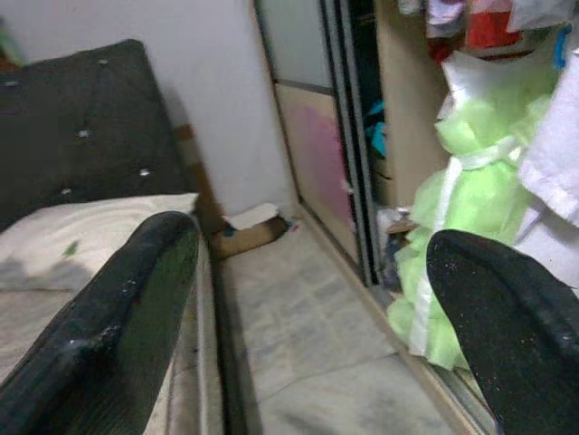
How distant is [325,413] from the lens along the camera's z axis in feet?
2.931

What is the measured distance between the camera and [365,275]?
1163 millimetres

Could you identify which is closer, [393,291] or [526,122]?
[526,122]

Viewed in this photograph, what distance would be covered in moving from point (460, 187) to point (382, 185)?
339 millimetres

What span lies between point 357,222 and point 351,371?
16.29 inches

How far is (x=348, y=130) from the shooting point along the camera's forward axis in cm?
96.9

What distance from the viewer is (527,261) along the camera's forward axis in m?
0.074

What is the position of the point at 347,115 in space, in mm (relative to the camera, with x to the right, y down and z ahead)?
(146, -266, 957)

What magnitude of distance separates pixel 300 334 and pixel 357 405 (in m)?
0.297

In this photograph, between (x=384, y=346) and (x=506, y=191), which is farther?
(x=384, y=346)

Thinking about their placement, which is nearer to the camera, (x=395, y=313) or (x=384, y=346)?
(x=395, y=313)

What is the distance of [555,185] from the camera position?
43.8 centimetres

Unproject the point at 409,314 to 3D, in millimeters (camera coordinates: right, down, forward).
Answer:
(256, 210, 798)

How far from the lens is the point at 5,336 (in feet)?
2.567

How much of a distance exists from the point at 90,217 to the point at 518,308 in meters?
1.033

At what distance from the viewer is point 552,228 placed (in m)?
0.479

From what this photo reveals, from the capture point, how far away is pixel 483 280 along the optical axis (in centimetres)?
7.7

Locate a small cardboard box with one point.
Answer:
[249,232]
